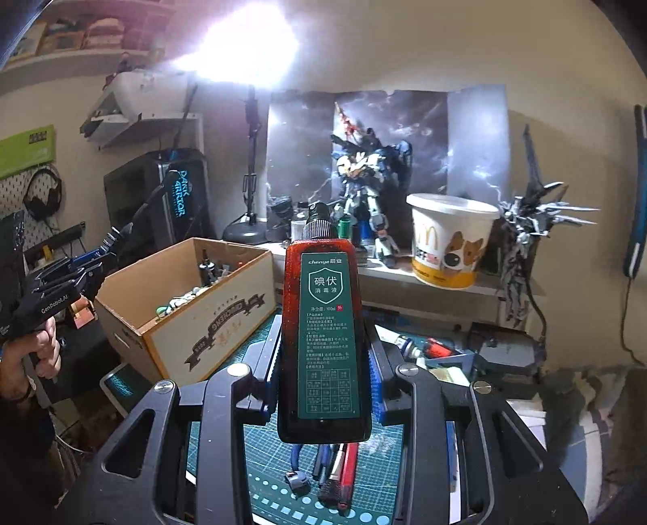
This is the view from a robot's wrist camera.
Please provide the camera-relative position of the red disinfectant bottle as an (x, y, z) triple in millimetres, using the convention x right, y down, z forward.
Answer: (2, 31, 93)
